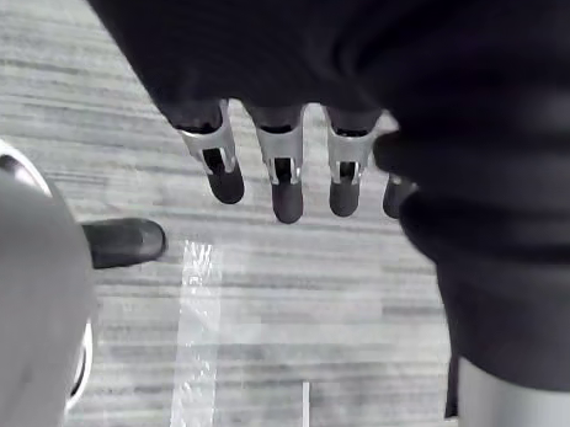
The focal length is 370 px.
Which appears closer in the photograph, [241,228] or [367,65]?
[367,65]

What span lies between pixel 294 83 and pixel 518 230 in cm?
5.9

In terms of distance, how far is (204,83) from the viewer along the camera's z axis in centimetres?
10.1

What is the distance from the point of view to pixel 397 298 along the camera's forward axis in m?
0.565

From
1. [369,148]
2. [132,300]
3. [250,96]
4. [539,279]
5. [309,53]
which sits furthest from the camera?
[132,300]

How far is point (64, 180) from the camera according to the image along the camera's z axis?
1.744ft

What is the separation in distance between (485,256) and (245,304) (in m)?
0.500

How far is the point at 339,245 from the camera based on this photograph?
1.870ft

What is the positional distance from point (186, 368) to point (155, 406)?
0.060 m

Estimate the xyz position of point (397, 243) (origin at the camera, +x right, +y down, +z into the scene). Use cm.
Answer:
(18.1, 4.8, 58.5)

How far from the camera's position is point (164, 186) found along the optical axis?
1.810 feet

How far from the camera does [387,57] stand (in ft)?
0.197

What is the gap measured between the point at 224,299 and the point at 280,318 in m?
0.083

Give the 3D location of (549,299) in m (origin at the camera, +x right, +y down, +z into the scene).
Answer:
(0.044, 0.014, 0.057)

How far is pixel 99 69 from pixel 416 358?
2.044 ft

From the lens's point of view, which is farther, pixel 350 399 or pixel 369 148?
pixel 350 399

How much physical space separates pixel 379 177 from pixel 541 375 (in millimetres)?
561

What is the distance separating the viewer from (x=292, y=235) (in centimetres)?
56.4

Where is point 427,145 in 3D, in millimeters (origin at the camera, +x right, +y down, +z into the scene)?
(24, -11, 61)

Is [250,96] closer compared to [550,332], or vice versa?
[550,332]

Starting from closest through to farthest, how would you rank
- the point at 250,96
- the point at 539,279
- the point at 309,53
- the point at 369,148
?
the point at 539,279, the point at 309,53, the point at 250,96, the point at 369,148

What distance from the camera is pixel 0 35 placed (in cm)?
56.0

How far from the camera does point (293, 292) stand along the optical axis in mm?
546
